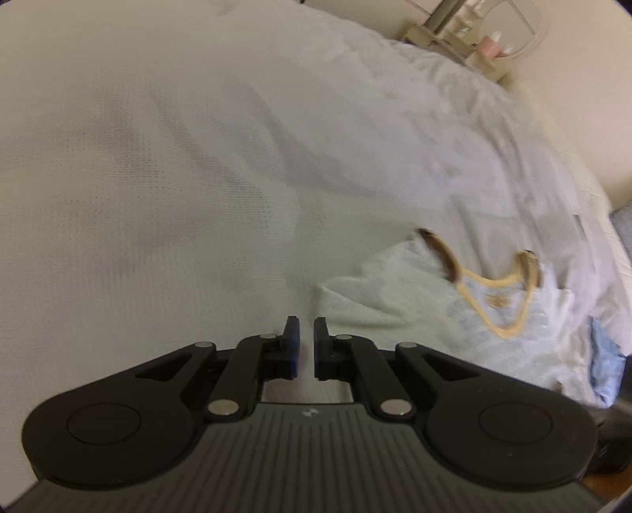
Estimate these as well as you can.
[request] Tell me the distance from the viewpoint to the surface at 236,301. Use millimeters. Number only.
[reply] 168
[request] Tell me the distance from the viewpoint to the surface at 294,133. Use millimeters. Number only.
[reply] 265
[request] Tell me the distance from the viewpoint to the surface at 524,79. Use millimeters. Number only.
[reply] 1093
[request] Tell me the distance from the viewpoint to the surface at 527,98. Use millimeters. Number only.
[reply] 1058
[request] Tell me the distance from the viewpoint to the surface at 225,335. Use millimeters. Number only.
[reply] 155
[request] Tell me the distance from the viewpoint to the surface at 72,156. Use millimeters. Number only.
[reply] 148
